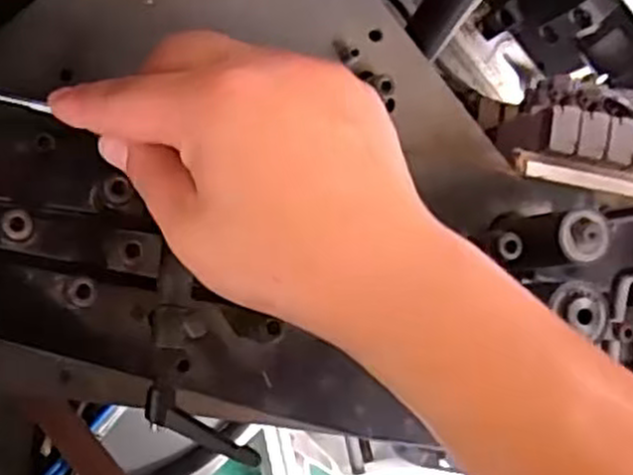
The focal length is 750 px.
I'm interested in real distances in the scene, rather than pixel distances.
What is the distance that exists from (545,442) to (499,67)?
58.4 cm

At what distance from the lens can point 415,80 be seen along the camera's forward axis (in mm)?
419

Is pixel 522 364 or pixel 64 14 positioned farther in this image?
pixel 64 14

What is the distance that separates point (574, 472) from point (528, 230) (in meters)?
0.18

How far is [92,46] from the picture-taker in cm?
36.8

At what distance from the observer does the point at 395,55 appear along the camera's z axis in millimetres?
418

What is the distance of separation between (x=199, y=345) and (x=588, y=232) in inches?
7.21

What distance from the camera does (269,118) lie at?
25.4 cm

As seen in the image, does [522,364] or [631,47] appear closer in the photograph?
[522,364]

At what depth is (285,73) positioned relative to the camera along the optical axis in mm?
262

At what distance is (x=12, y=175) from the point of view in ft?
1.14

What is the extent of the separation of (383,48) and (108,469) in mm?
367

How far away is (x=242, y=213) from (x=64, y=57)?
0.17 m

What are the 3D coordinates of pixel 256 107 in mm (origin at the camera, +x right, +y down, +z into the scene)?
(-21, -42, 252)

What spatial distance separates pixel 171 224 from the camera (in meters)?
0.27

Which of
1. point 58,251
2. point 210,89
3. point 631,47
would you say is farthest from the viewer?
point 631,47

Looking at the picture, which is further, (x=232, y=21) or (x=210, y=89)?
(x=232, y=21)

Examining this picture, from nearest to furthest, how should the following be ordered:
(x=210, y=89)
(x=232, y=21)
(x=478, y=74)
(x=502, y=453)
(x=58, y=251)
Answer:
(x=210, y=89) < (x=502, y=453) < (x=58, y=251) < (x=232, y=21) < (x=478, y=74)

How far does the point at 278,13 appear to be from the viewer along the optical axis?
1.304 ft

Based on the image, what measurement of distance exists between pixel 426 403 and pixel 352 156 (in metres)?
0.09

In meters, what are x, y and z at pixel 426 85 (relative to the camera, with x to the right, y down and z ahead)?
(0.054, -0.078, 0.422)

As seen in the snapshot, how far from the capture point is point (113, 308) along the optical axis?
0.35m

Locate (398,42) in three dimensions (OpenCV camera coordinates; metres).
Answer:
(0.039, -0.101, 0.419)
